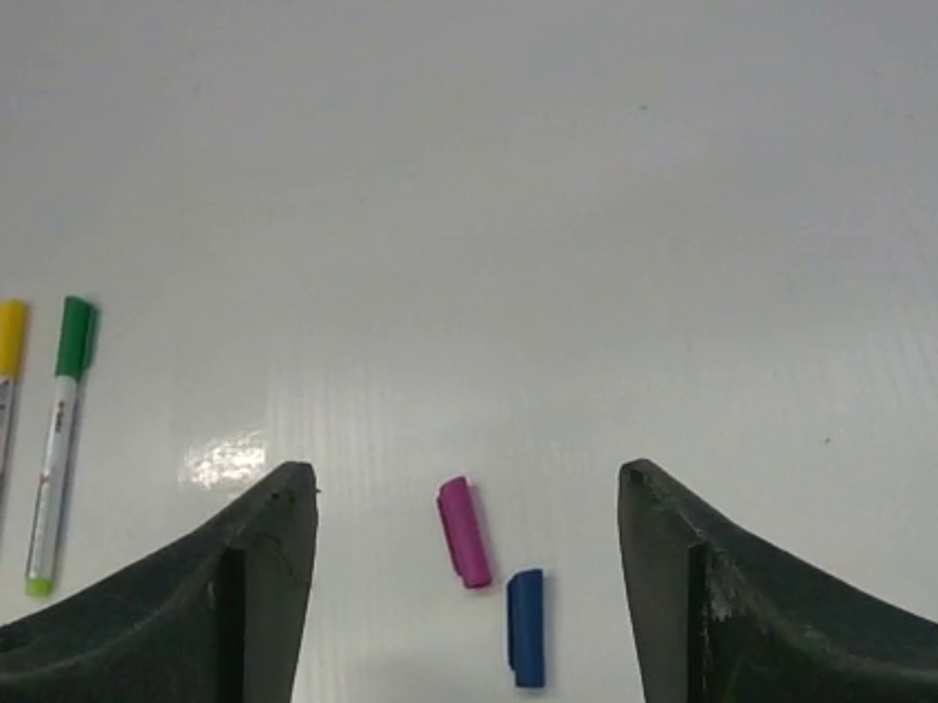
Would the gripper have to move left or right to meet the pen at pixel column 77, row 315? left
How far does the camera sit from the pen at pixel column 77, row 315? 41.7 cm
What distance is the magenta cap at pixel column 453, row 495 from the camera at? 33.2 cm
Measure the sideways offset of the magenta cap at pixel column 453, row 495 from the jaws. left 0.6 cm
